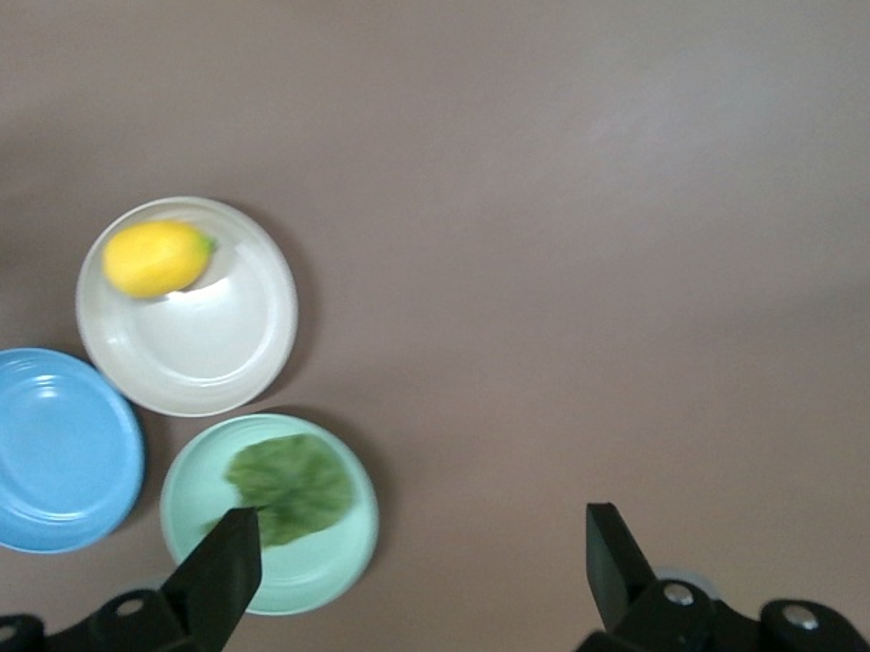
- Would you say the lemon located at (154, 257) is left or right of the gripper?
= left
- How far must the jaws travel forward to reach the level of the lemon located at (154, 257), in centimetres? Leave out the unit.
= 30.6
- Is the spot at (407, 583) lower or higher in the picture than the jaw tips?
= lower
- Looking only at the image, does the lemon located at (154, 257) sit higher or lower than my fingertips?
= higher
